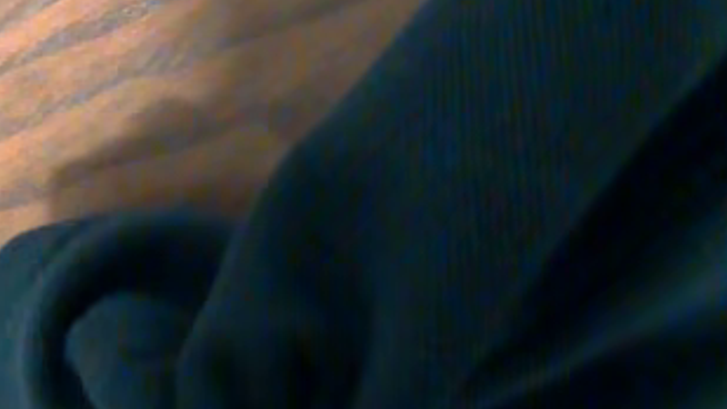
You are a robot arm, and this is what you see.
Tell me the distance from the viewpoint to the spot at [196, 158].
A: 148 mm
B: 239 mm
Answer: A: 148 mm
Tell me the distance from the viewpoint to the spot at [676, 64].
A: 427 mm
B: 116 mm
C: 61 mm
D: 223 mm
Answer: B: 116 mm
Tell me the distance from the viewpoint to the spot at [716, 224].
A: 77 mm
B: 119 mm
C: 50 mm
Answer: B: 119 mm
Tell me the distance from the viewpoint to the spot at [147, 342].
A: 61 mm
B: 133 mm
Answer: B: 133 mm
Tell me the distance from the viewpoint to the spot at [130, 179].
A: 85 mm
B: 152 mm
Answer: B: 152 mm
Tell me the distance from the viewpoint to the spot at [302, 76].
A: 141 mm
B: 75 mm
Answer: A: 141 mm
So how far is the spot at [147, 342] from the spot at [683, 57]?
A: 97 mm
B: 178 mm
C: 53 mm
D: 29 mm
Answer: A: 97 mm
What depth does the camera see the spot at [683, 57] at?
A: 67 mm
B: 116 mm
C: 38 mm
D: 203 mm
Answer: B: 116 mm
